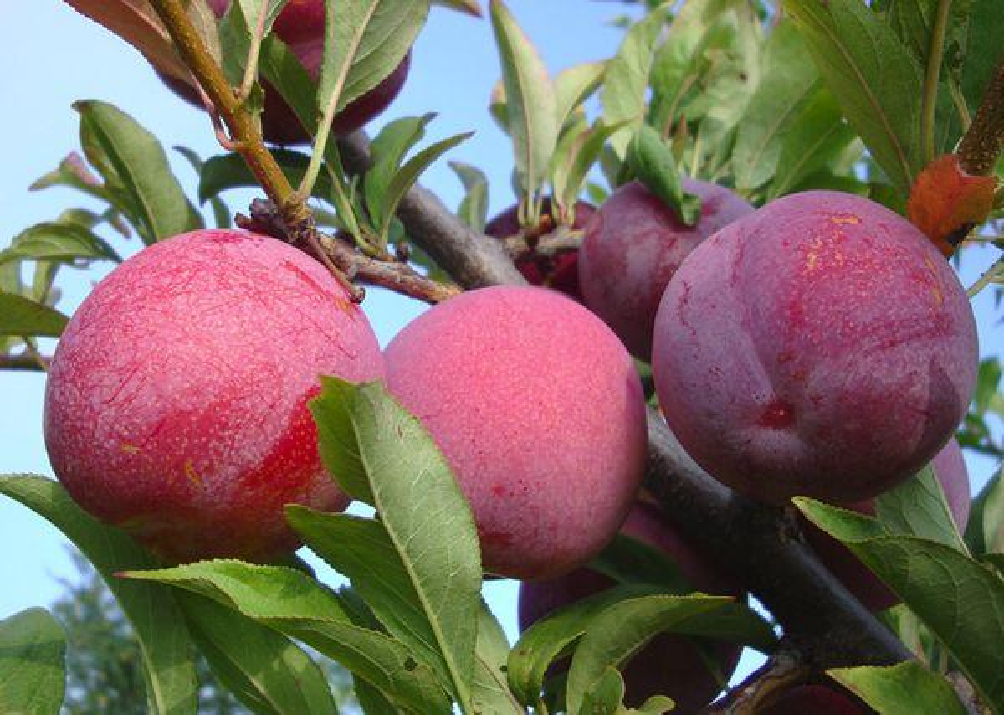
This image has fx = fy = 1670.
Could you tell me the width of the plum at (204, 392)? approximately 2.2 inches
Tell which is farther away: the leaf at (773, 108) or the twig at (686, 486). the leaf
how far away is the plum at (204, 392) from the camera in this shot approximately 11.0 inches
The leaf at (773, 108) is how far from the twig at (686, 486)? approximately 5.0 inches
